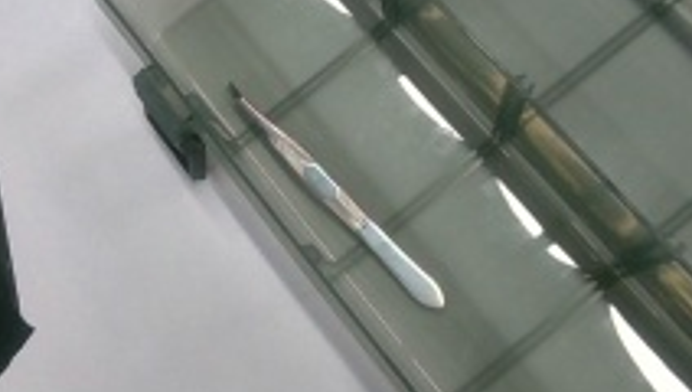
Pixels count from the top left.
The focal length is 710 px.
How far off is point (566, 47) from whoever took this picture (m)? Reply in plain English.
Seen from the camera, point (566, 47) lies at a depth of 0.209 meters.
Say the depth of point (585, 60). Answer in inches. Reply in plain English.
The z-distance from the camera to point (585, 60) is 8.2 inches.
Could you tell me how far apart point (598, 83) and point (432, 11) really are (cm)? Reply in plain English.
The distance separating point (598, 83) and point (432, 11) is roughly 5.7 centimeters.
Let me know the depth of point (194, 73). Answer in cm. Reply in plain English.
Point (194, 73) sits 21.9 centimeters from the camera.
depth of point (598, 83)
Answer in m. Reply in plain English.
In this image, the depth of point (598, 83) is roughly 0.205 meters.
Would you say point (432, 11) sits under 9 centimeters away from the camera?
No
